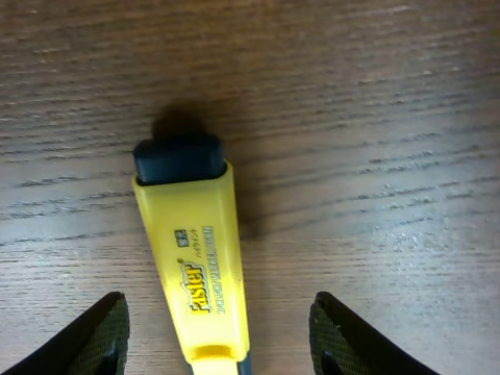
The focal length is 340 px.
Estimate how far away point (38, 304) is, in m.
0.12
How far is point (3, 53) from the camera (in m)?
0.08
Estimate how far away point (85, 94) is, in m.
0.09
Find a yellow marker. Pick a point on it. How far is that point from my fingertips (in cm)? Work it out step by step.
Where the fingertips would meet: at (219, 308), depth ≈ 9.5 cm
Yellow marker: at (182, 183), depth ≈ 7.9 cm
Forward = object depth - fingertip depth = 7.9 - 9.5 = -1.6 cm
Right of the fingertips ≈ -0.8 cm
Down from the fingertips ≈ -3.5 cm
Straight-line distance = √(forward² + right² + down²) = √((-1.6)² + (-0.8)² + (-3.5)²) = 3.9 cm
